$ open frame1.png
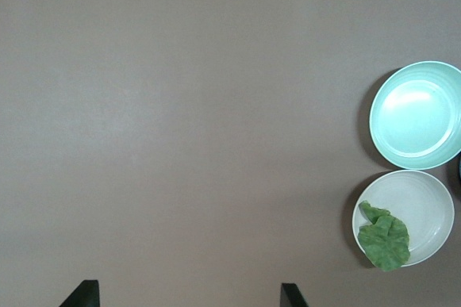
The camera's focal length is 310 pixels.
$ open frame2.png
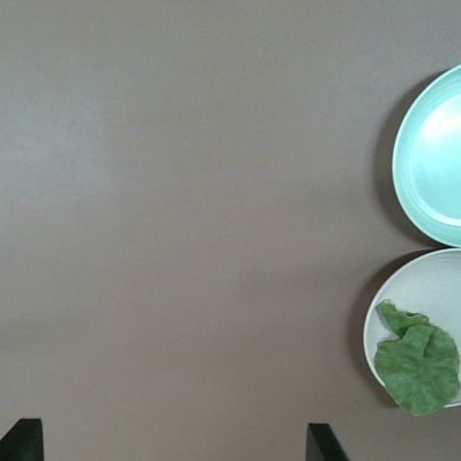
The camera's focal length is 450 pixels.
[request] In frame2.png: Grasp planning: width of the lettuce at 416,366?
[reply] 4.3in
